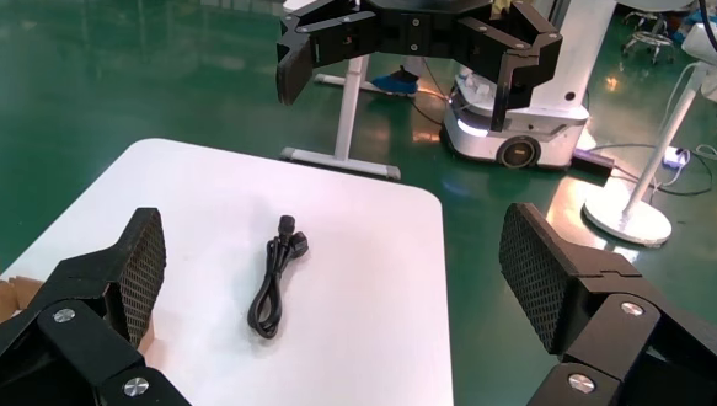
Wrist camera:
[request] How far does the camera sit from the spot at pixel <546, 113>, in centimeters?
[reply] 221.5 centimeters
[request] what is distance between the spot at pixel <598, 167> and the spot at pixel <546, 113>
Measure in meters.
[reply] 0.411 meters
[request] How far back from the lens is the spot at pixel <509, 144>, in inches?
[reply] 90.9 inches
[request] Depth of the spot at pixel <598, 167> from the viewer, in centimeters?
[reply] 242.8 centimeters
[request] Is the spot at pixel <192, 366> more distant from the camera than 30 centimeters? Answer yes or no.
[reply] yes
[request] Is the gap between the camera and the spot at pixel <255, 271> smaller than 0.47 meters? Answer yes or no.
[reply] no
